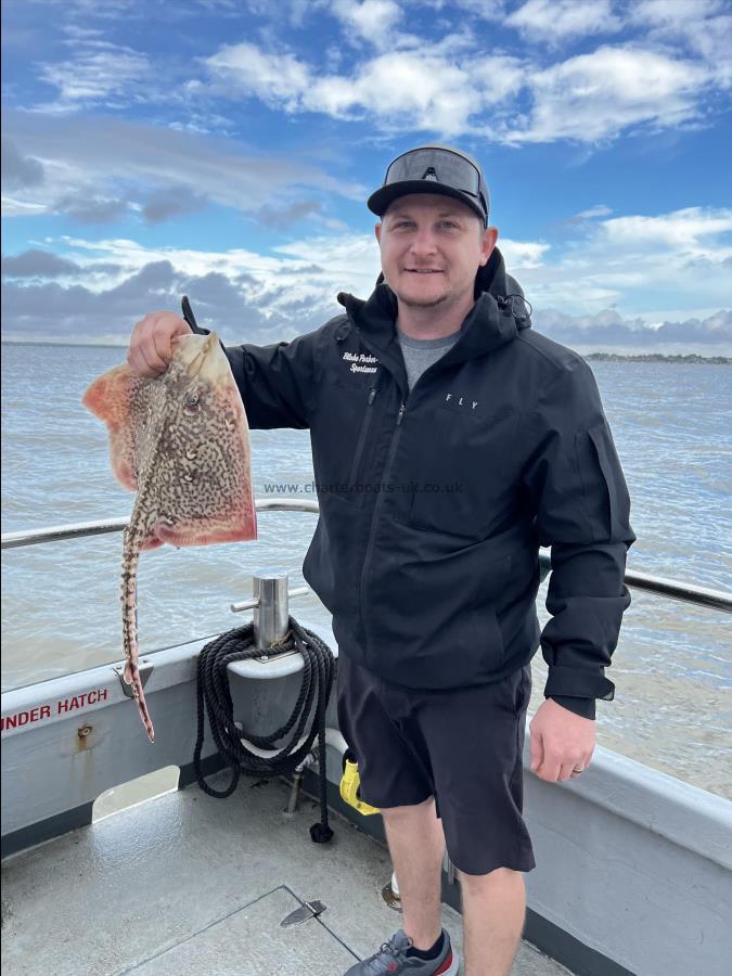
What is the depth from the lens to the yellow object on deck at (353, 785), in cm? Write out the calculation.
Edges: (344, 755), (372, 816)
Physical size across the view ~ 23.2 cm
Size in the image = sqrt((372 - 344)**2 + (816 - 755)**2) = 67 px
Focal length ~ 660 px
Distance = focal length * physical size / size in the image = 660 * 23.2 / 67 = 228.5 cm
